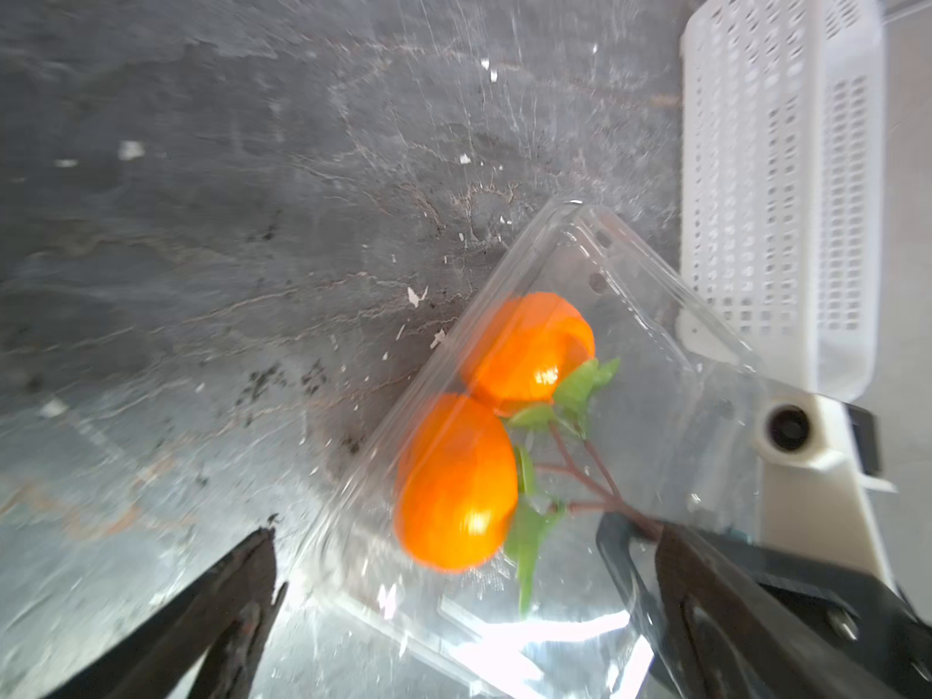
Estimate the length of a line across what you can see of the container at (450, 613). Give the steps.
True size ≈ 31.4 cm
Edges: (431, 664), (701, 300)
Apparent size = √((701 − 431)² + (664 − 300)²) = 453 px
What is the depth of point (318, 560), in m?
0.166
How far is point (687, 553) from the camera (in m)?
0.085
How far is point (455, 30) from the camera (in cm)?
20.0
